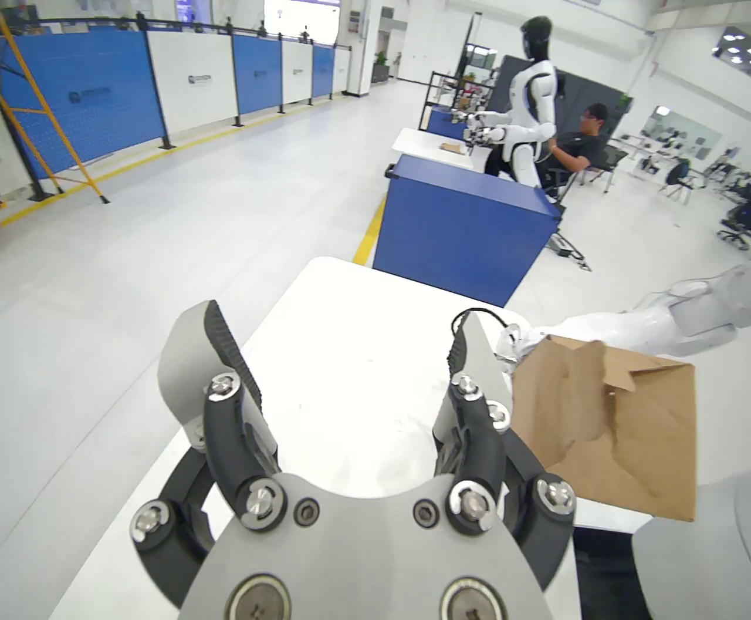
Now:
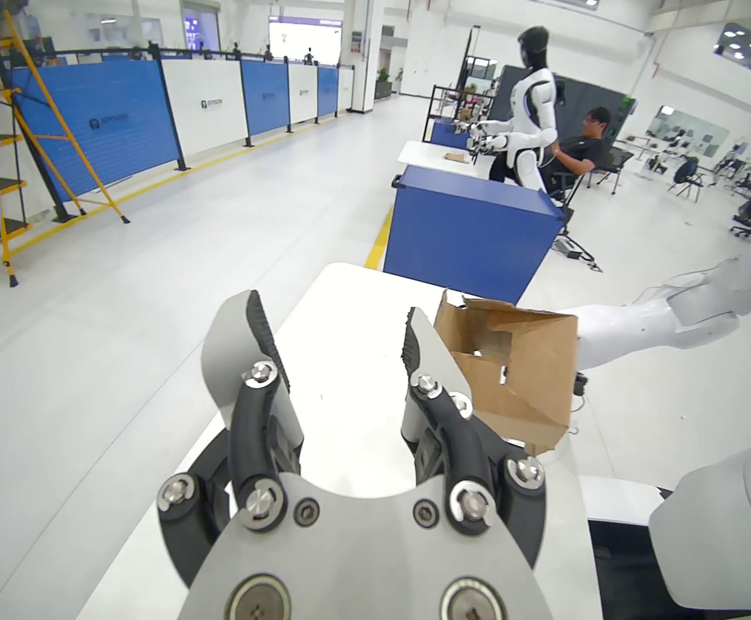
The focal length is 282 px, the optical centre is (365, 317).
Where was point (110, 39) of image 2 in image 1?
[98, 8]
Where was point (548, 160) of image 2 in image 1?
[544, 156]
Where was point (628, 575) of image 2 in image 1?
[606, 580]
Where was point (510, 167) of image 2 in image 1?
[506, 160]
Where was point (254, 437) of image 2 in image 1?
on the gripper
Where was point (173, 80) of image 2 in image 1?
[160, 53]
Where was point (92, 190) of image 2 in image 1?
[71, 167]
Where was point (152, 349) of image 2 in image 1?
[129, 339]
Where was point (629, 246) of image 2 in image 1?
[619, 246]
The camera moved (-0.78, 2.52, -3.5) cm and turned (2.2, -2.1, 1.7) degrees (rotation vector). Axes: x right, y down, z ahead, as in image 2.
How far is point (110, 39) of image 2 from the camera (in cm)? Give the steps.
Same point in image 1: (98, 8)
Lens distortion: too large to triangulate
Estimated depth ≈ 384.7 cm
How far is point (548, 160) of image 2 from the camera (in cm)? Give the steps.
Same point in image 1: (544, 156)
Lens distortion: too large to triangulate
Estimated depth ≈ 212.4 cm
